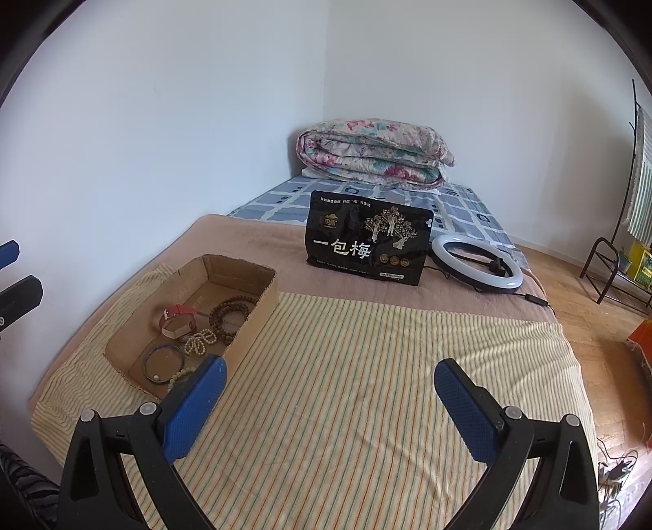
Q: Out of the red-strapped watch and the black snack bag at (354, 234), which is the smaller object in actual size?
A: The red-strapped watch
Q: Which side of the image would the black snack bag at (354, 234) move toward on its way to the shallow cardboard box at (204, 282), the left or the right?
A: Left
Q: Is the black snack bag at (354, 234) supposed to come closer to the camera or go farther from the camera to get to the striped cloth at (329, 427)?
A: Closer
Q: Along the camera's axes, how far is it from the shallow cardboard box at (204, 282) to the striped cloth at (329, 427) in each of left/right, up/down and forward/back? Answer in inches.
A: Right 9.4 inches, down 6.6 inches and back 7.4 inches
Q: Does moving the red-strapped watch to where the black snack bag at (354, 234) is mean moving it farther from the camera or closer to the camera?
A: Farther
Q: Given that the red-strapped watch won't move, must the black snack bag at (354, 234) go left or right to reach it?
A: Left
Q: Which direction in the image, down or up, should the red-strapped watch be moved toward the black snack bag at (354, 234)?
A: Up
